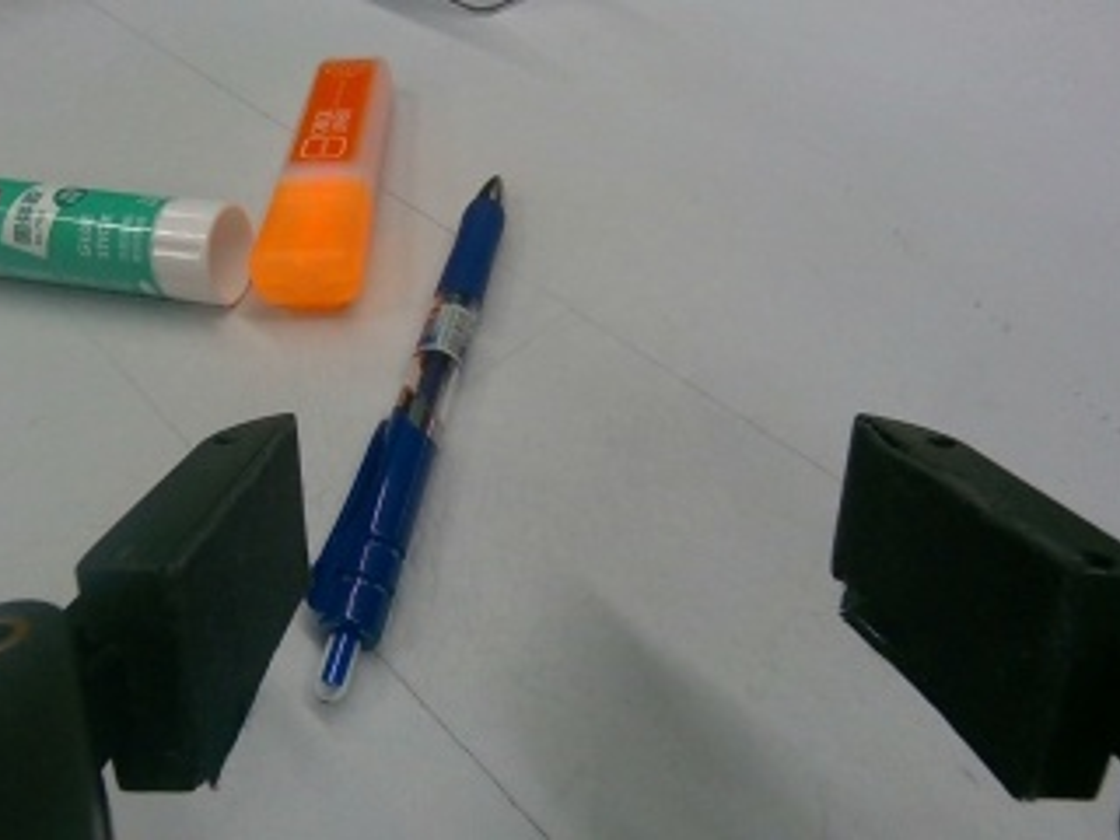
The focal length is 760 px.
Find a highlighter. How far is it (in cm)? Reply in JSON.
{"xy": [327, 176], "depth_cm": 20.1}
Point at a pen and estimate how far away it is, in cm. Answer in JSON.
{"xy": [418, 421], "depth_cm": 16.1}
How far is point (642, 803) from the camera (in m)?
0.123
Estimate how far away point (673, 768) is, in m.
0.127
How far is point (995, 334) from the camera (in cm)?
18.7
